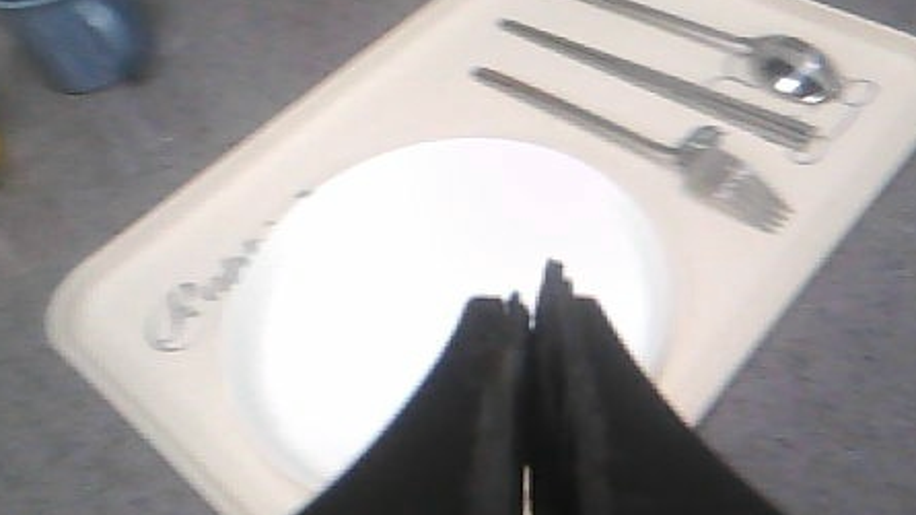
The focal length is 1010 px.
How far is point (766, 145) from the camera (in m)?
0.477
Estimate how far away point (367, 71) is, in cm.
54.9
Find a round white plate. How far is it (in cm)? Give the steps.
Position in the image: (435, 289)
Opposite edges: (223, 371), (637, 211)
Size in pixels = √((637 - 223)² + (371 - 211)²) = 444 px
True size ≈ 18.1 cm
Distance from the camera = focal length · true size / size in pixels = 1010 · 18.1 / 444 = 41.2 cm
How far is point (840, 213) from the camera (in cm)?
44.1
